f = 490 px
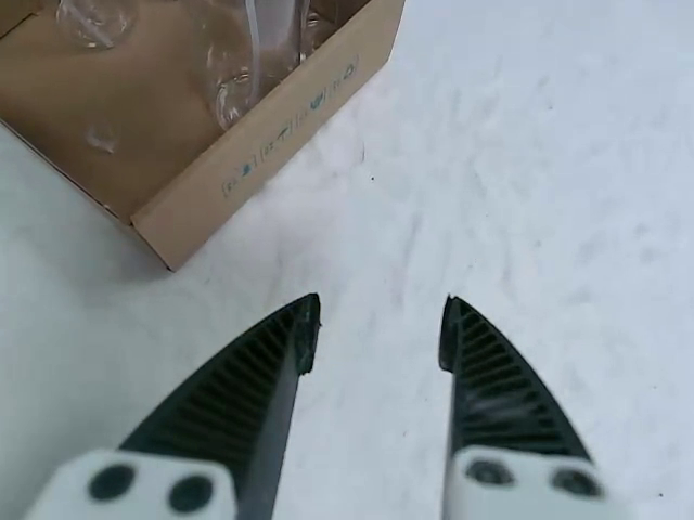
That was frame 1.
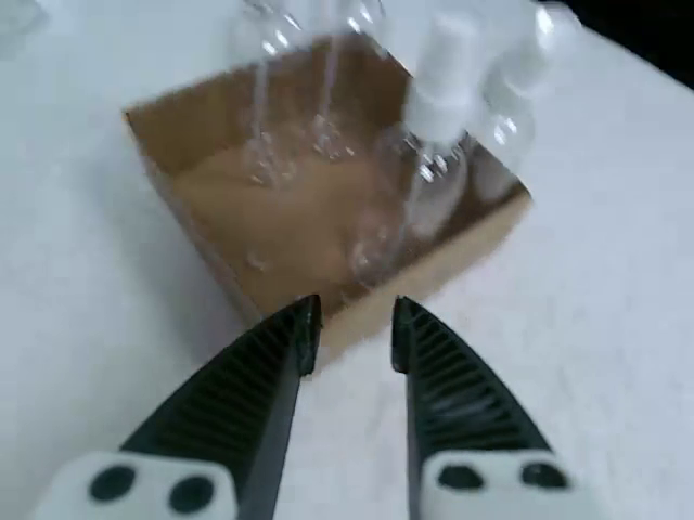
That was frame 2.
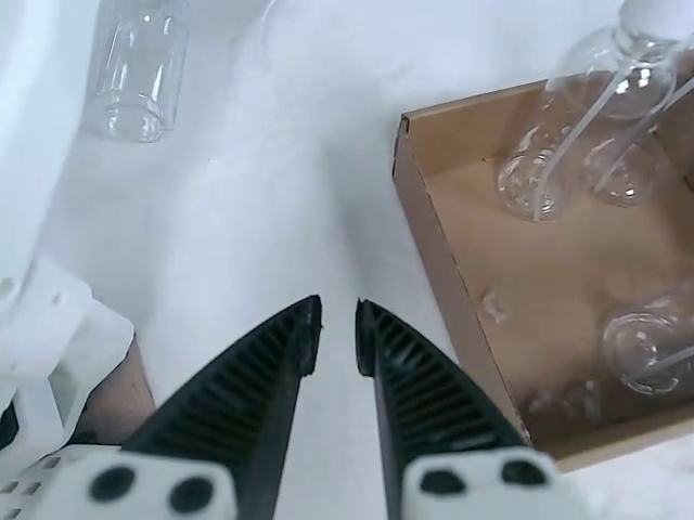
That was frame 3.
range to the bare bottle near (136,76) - 321mm
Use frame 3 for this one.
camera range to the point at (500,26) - 339mm
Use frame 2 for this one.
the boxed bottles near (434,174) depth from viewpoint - 214mm
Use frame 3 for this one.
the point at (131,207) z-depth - 279mm
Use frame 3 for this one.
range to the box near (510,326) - 245mm
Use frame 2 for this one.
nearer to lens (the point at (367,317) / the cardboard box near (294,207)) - the point at (367,317)
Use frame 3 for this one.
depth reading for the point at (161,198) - 281mm
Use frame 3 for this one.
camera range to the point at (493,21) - 342mm
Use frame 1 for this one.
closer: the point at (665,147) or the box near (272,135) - the box near (272,135)
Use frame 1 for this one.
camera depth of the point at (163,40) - 256mm
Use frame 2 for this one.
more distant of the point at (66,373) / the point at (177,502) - the point at (66,373)
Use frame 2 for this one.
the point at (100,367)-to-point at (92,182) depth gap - 63mm
